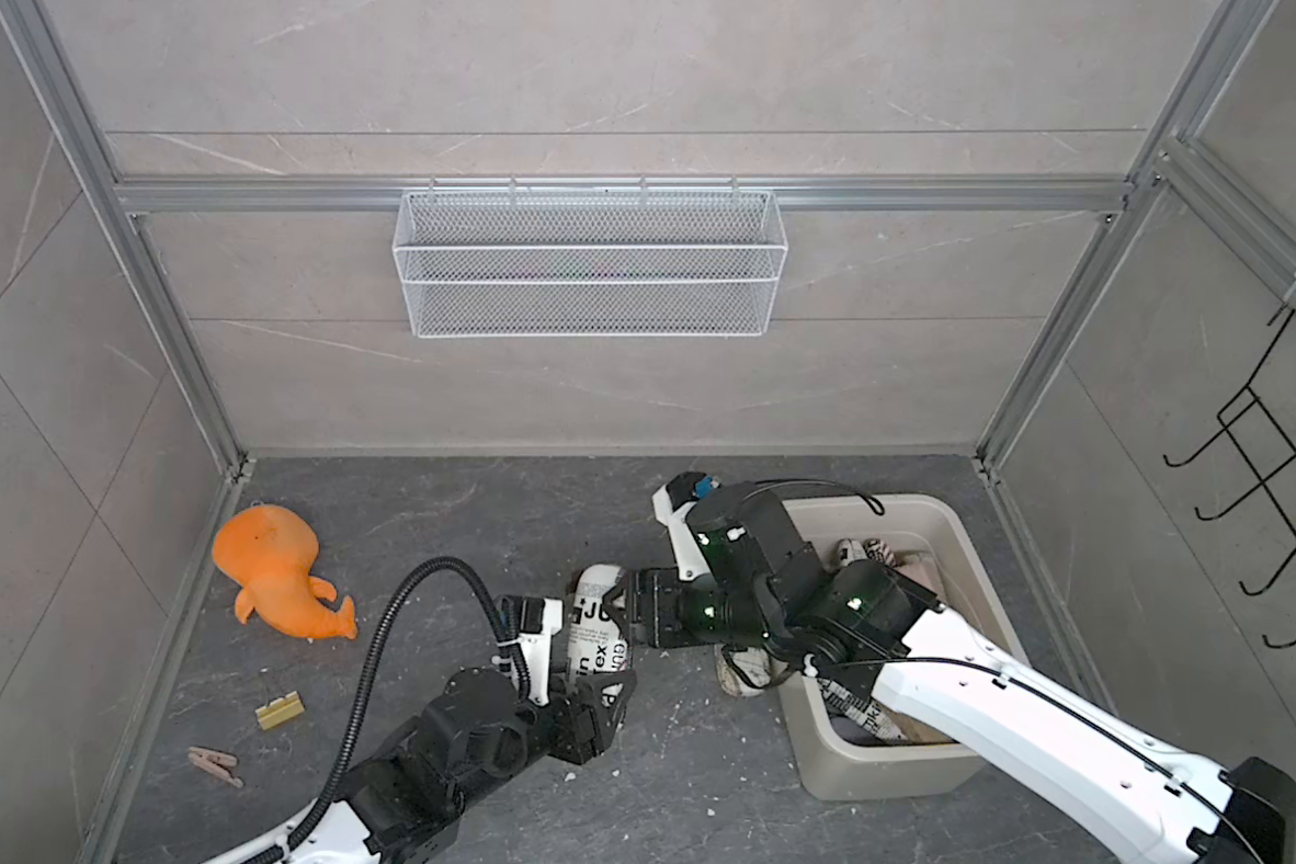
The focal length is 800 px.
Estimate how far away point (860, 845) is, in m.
0.865
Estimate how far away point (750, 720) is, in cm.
95.0
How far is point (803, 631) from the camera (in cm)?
53.3
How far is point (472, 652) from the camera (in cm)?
101.3
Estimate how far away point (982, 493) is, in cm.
120.9
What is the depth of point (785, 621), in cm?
55.2
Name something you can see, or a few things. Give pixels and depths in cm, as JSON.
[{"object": "black wire hook rack", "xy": [1287, 469], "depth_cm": 73.6}]
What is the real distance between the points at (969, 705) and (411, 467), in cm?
91.1
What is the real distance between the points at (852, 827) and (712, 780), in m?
0.157
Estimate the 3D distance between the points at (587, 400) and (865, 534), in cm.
44.8
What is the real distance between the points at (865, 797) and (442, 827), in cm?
53.1
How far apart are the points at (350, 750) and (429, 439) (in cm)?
74.1
